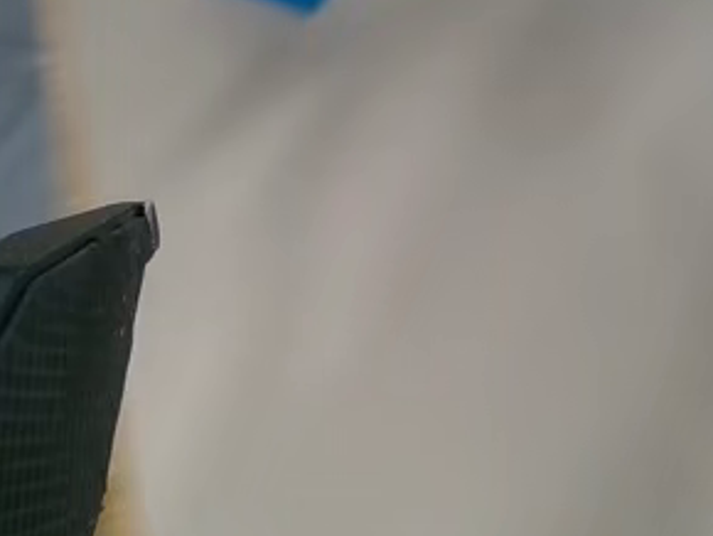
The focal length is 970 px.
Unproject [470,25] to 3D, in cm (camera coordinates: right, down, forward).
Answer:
(2.9, -6.1, 24.1)

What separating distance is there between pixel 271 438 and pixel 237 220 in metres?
0.049

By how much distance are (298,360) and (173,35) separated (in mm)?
94

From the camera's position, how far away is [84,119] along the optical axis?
22.5 centimetres

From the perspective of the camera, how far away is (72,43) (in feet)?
0.779

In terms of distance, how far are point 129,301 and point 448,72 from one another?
15.1 centimetres

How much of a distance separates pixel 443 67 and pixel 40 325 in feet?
0.563

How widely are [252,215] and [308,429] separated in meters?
0.050

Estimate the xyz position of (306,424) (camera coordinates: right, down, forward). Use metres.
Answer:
(-0.009, 0.028, 0.187)

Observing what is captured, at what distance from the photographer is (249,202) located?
0.699 ft

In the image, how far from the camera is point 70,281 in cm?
8.3

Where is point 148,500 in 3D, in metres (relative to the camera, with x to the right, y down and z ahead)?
(-0.036, 0.040, 0.180)

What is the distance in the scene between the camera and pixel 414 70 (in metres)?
0.234

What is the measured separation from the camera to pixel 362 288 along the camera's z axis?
20.2cm

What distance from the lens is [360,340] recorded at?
195mm

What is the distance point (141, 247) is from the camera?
0.331 ft

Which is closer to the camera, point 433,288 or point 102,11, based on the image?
point 433,288

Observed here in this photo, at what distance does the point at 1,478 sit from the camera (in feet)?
0.232

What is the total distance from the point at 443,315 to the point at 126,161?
0.079 metres
